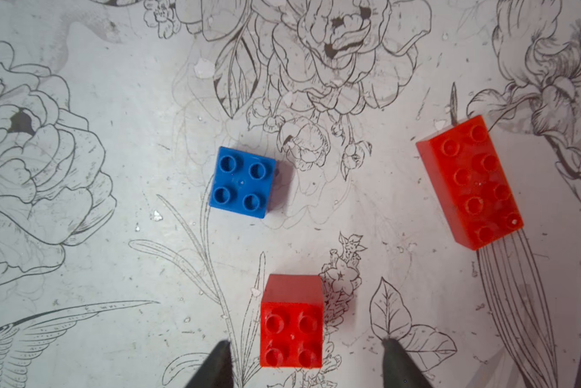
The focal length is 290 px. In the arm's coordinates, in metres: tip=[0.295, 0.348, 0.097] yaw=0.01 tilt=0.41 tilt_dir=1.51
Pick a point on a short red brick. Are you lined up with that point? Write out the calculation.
Short red brick: at (291, 324)
Going straight down, the gripper lands at: (306, 290)
Error right in the picture ≈ -0.008 m
Error up in the picture ≈ -0.012 m
Picture right, in the arm's axes = (cos(yaw), sin(yaw)) = (cos(0.01), sin(0.01)) = (1.000, 0.010)
Picture up, in the arm's axes = (-sin(yaw), cos(yaw)) = (-0.010, 1.000)
Move = error right * picture right + error up * picture up = -0.008 * (1.000, 0.010) + (-0.012) * (-0.010, 1.000) = (-0.008, -0.012) m
Target = tip + move = (0.295, 0.348) + (-0.008, -0.012) = (0.287, 0.336) m
Distance to move = sqrt((-0.008)^2 + (-0.012)^2) = 0.014 m
Lined up (within 0.02 m)? 0.014 < 0.02, so yes
